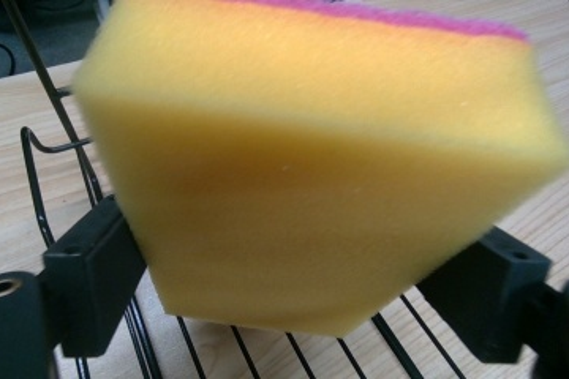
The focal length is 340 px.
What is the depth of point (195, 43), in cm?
4.1
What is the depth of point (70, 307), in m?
0.066
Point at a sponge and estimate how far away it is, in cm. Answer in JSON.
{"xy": [324, 135], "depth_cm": 3.9}
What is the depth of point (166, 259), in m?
0.075
